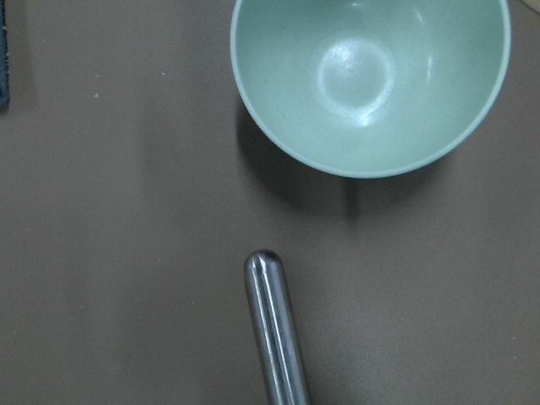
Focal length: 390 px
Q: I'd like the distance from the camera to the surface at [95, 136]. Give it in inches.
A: Approximately 10.1 in
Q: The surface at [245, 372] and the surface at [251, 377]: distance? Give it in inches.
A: Approximately 0.2 in
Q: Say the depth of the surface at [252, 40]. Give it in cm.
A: Approximately 20.7 cm
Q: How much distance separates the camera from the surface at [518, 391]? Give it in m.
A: Approximately 0.242 m
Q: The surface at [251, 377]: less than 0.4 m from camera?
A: Yes
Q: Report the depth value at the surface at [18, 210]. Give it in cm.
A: Approximately 26.1 cm
